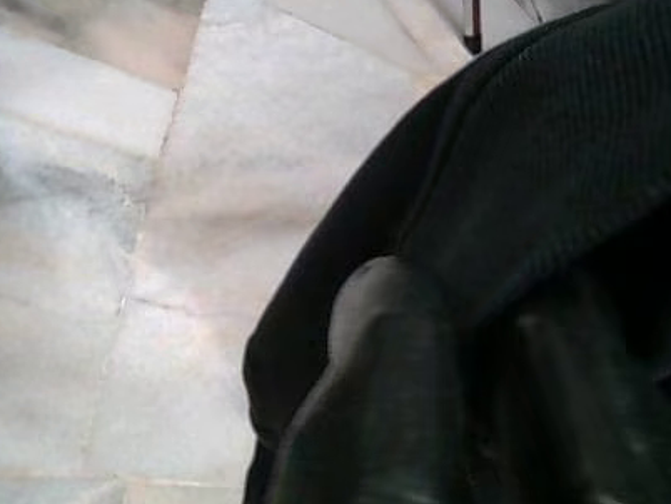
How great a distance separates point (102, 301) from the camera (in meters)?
0.77

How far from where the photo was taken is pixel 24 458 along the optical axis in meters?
0.69

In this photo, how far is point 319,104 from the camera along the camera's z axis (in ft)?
3.19

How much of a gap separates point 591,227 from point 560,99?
0.02 meters

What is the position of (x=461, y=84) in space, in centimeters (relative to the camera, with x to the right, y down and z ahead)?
(2.0, -2.6, 10.3)

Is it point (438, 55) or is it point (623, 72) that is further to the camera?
point (438, 55)

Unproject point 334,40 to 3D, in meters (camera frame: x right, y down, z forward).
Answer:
(0.000, -0.325, 1.036)

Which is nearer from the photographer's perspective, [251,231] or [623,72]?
[623,72]

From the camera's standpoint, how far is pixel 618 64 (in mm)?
67

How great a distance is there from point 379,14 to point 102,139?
1.598ft

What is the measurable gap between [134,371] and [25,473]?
13.4 centimetres

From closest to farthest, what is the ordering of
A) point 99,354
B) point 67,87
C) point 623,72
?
point 623,72 → point 99,354 → point 67,87

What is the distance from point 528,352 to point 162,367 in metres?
0.73

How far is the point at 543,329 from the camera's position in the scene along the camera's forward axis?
6.5 centimetres

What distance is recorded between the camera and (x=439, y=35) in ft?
3.60

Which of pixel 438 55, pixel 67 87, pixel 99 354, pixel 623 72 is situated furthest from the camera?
pixel 438 55

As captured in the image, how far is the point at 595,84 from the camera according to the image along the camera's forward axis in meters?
0.07

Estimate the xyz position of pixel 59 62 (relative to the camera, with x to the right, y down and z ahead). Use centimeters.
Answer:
(-35.4, -24.5, 91.0)

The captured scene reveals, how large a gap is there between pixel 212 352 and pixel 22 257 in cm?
23.1

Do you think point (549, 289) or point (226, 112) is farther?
point (226, 112)

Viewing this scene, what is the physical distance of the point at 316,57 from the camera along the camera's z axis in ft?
3.31

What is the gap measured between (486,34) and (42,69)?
685 millimetres

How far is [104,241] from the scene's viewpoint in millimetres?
807
